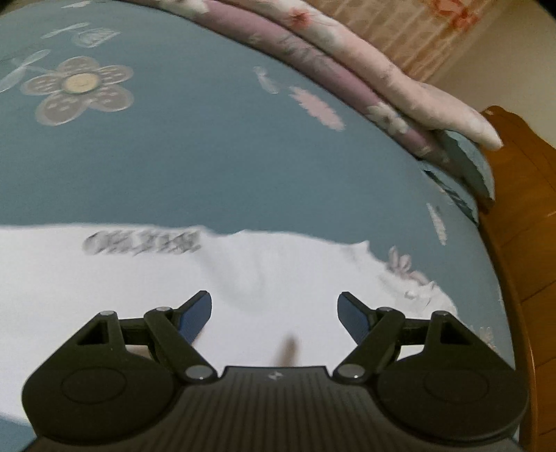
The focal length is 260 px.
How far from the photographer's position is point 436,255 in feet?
1.483

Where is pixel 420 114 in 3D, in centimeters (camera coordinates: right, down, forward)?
(48.0, -39.3, 69.1)

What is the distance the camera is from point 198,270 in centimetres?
18.5

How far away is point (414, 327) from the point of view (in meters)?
0.088

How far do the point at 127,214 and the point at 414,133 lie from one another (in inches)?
35.03

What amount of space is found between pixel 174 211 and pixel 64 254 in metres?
0.100

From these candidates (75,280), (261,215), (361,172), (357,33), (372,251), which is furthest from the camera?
(357,33)

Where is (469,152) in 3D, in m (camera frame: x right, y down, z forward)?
(0.695, -0.293, 0.701)

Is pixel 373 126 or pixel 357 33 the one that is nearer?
pixel 373 126

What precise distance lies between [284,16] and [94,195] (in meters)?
0.728

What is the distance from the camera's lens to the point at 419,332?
0.286 ft

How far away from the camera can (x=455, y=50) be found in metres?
1.412

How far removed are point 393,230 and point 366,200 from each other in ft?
0.220

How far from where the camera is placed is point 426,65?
154.2cm

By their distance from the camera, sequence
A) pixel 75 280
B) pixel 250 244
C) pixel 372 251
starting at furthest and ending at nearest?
pixel 372 251, pixel 250 244, pixel 75 280

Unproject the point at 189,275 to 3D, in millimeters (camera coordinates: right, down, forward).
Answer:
(-62, 30, 179)

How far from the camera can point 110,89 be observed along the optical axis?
0.239 meters

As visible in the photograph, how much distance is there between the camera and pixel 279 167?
318 millimetres

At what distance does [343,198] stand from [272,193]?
127 mm

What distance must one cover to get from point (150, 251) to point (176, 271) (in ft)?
0.078

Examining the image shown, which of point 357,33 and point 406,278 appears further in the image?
point 357,33

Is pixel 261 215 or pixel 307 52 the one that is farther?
pixel 307 52

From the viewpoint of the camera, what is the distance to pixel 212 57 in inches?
16.68
